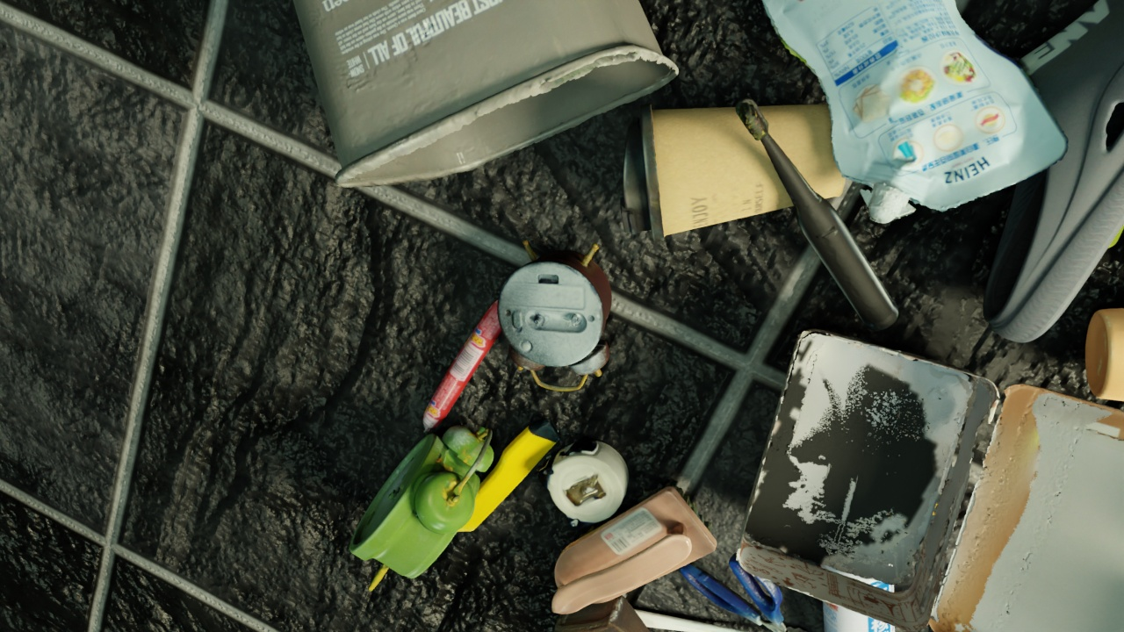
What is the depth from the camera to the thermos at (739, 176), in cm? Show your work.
Edge pixels: (623, 189), (848, 182)
True size across the view: about 15.1 cm
Size in the image = sqrt((848 - 623)^2 + (189 - 182)^2) = 225 px
Focal length: about 810 px
Depth = focal length * true size / size in the image = 810 * 15.1 / 225 = 54.4 cm
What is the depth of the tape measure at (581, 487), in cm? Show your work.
Edge pixels: (586, 438), (586, 523)
True size across the view: about 7.1 cm
Size in the image = 523 - 438 = 85 px
Depth = focal length * true size / size in the image = 810 * 7.1 / 85 = 67.7 cm
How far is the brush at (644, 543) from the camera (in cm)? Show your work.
Edge pixels: (552, 607), (710, 530)
True size across the view: about 14.4 cm
Size in the image = sqrt((710 - 552)^2 + (607 - 530)^2) = 176 px
Depth = focal length * true size / size in the image = 810 * 14.4 / 176 = 66.3 cm
